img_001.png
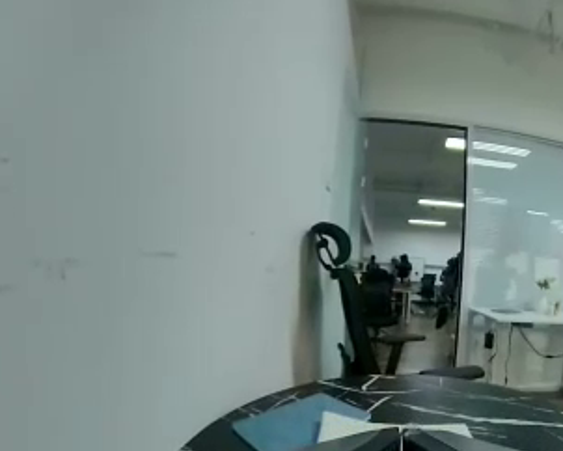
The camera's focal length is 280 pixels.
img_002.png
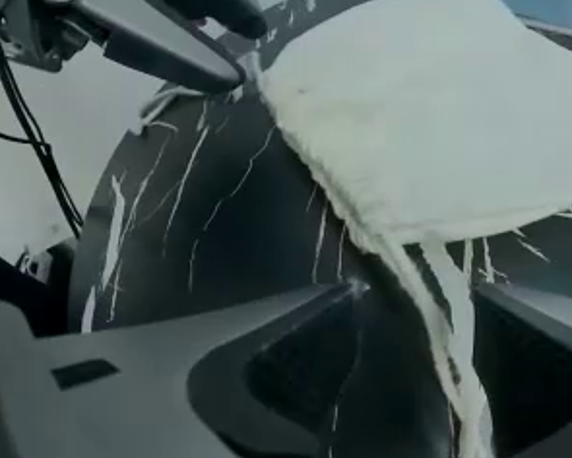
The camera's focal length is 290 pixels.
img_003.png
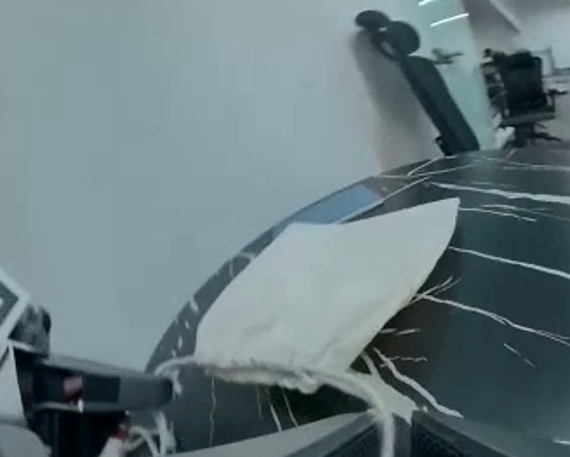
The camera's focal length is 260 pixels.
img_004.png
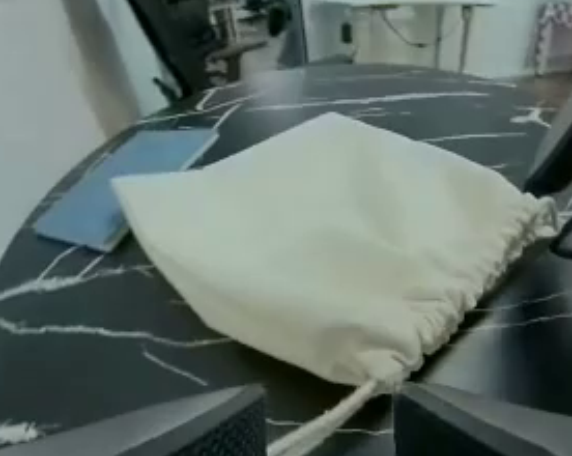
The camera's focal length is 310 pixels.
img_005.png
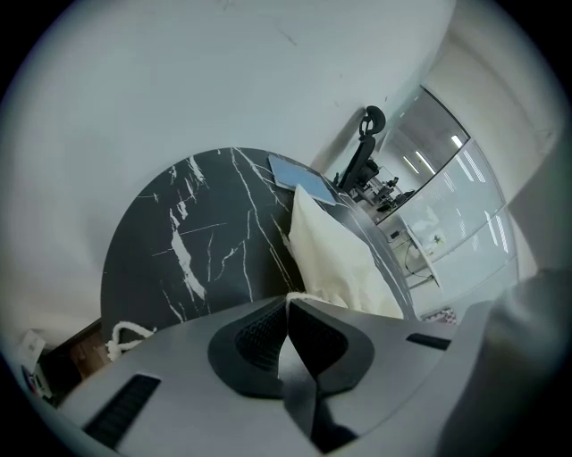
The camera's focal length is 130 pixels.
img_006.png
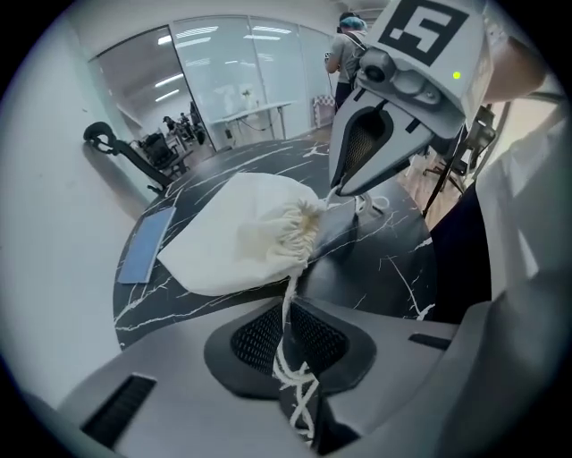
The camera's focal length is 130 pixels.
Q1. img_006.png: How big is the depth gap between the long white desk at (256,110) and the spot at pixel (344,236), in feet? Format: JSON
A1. {"result_ft": 4.0}

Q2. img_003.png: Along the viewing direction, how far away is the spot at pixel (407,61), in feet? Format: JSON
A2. {"result_ft": 2.3}

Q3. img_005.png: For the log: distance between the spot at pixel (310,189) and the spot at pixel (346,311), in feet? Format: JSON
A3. {"result_ft": 1.1}

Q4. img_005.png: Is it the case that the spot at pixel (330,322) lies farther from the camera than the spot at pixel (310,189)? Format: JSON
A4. {"result": false}

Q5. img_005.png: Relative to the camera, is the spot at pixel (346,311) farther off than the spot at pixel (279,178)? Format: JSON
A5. {"result": false}

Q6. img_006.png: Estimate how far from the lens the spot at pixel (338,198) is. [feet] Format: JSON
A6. {"result_ft": 0.8}

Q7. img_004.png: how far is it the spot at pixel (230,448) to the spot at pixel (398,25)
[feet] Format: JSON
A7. {"result_ft": 7.7}

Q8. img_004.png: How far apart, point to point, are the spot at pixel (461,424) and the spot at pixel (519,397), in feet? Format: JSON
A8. {"result_ft": 0.4}

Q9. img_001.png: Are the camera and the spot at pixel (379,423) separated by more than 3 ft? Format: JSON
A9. {"result": false}

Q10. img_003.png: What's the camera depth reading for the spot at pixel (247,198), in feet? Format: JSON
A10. {"result_ft": 2.1}

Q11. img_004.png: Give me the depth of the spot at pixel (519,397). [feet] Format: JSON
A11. {"result_ft": 0.4}

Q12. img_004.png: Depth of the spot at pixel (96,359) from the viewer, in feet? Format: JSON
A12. {"result_ft": 0.6}

